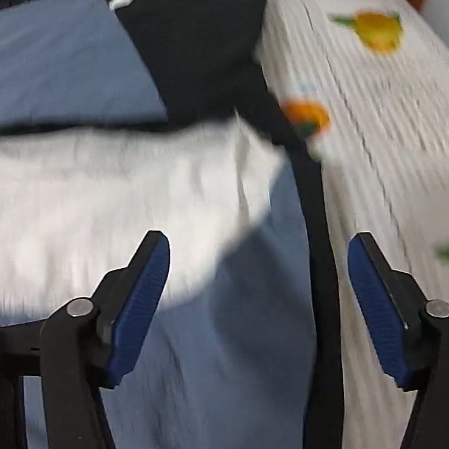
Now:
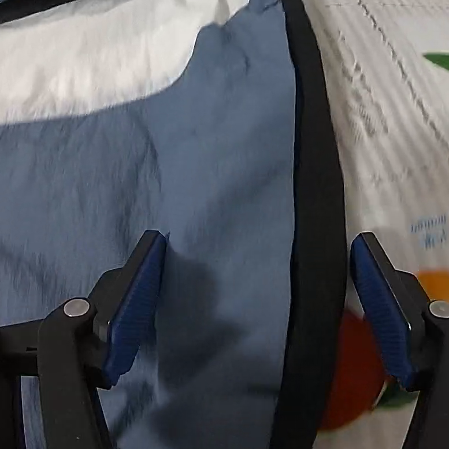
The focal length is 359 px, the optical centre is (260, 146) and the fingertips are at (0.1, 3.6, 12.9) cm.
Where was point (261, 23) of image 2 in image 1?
[284, 251]
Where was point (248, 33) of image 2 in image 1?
[270, 261]
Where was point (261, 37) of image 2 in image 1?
[283, 271]
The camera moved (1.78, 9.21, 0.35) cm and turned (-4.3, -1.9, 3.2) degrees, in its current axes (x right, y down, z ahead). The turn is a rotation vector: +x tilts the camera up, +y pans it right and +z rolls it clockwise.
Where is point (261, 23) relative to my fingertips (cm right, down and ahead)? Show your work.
Match in image 1: (284, 251)
Lens distortion: small
Without the rotation = (284, 251) rotated by (4.3, 1.9, -3.2) degrees = (300, 221)
Disparity in y = 221 - 23 = 198 px
Pixels from centre = 221 - 146 = 75 px
Depth = (focal length × move down - pixels from centre × move ahead) / disparity = (359 × 9.21 - 75 × 0.35) / 198 = (3306.39 - 26.25) / 198 = 3280.14 / 198 = 16.6 cm
Right of the camera ≈ 0.1 cm
Down from the camera ≈ -5.9 cm
Offset = (right, down, depth) - fingertips = (0.1, -5.9, 16.6) - (0.1, 3.6, 12.9) = (0.0, -9.5, 3.7) cm
Between the fingers? no
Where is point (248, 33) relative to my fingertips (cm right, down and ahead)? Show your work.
Match in image 1: (270, 261)
Lens distortion: small
Without the rotation = (270, 261) rotated by (4.3, 1.9, -3.2) degrees = (287, 231)
Disparity in y = 231 - 33 = 198 px
Pixels from centre = 231 - 146 = 85 px
Depth = (focal length × move down - pixels from centre × move ahead) / disparity = (359 × 9.21 - 85 × 0.35) / 198 = (3306.39 - 29.75) / 198 = 3276.64 / 198 = 16.5 cm
Right of the camera ≈ -0.6 cm
Down from the camera ≈ -5.4 cm
Offset = (right, down, depth) - fingertips = (-0.6, -5.4, 16.5) - (0.1, 3.6, 12.9) = (-0.7, -9.0, 3.6) cm
Between the fingers? no
